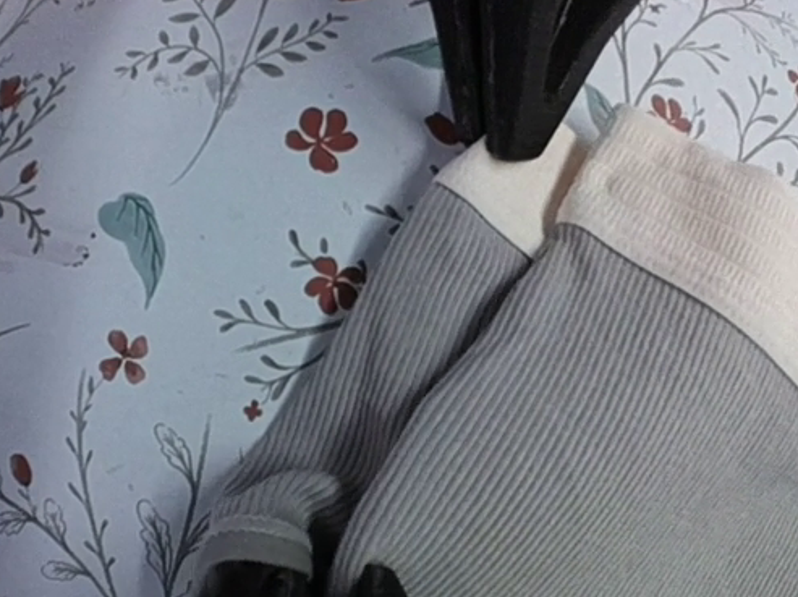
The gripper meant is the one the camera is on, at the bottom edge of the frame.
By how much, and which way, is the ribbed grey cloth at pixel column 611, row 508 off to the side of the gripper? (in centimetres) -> right 5
